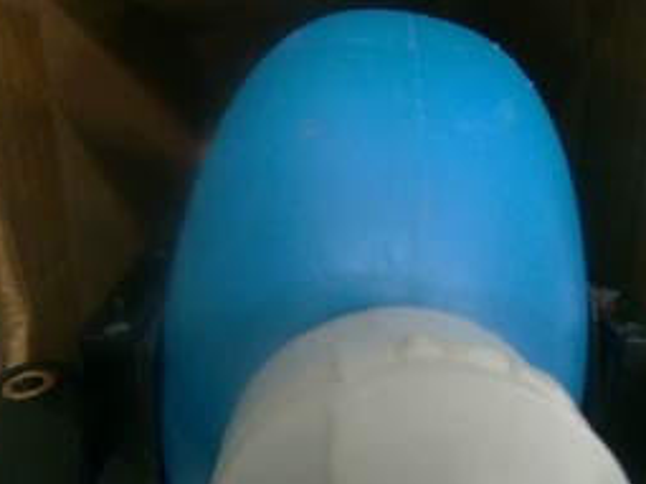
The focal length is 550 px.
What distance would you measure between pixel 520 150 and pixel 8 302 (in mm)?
76

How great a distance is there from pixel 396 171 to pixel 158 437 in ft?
0.165

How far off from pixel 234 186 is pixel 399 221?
2.3 centimetres

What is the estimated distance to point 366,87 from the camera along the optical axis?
0.242 ft

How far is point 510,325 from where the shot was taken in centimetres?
7.3

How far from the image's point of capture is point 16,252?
7.7 centimetres

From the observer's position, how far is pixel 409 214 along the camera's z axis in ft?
0.232

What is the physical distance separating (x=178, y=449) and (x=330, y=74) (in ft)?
0.183

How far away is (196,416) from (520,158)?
5.7cm

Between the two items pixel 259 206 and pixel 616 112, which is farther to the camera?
pixel 616 112

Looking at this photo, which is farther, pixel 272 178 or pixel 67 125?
pixel 67 125

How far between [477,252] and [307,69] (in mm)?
33

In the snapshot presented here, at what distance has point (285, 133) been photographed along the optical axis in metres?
0.073

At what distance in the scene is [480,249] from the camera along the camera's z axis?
0.072m

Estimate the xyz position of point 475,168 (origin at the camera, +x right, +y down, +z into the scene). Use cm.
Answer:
(2.0, -1.0, 7.4)

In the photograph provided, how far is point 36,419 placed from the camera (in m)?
0.061

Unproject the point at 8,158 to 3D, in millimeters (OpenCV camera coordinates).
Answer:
(-45, -12, 76)

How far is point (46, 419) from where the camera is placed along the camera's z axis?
2.40 inches

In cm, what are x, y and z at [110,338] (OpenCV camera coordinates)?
(-2.8, 1.2, 7.0)

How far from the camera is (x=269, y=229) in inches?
2.80

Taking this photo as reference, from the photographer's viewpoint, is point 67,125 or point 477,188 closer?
point 477,188
